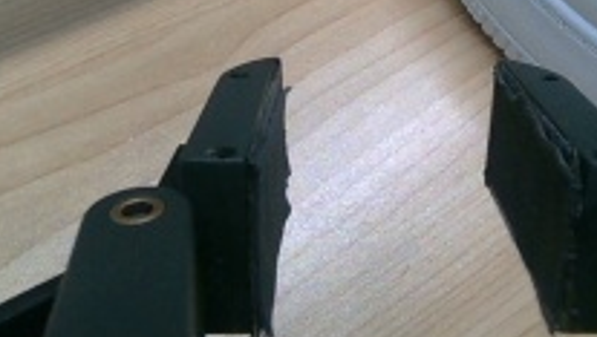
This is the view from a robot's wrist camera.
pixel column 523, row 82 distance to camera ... 0.10 m
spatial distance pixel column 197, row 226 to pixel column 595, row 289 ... 0.05 m
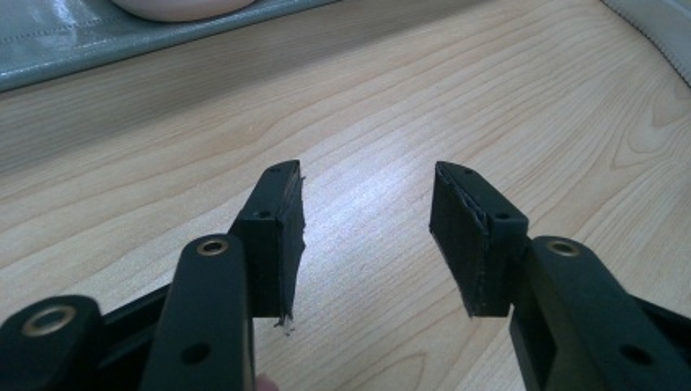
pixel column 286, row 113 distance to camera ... 0.19 m
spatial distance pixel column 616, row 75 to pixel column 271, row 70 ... 0.27 m
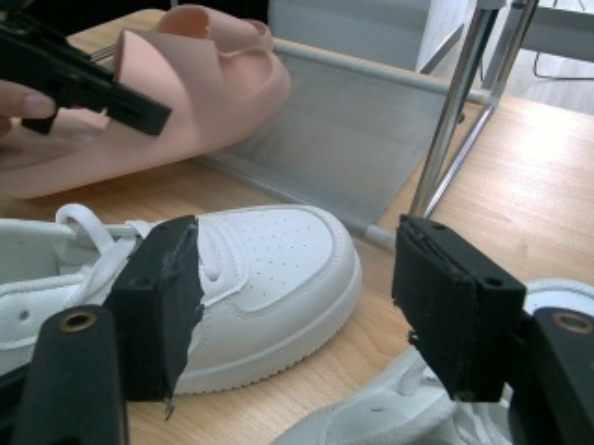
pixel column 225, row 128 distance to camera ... 0.32 m
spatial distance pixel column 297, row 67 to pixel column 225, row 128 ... 0.23 m
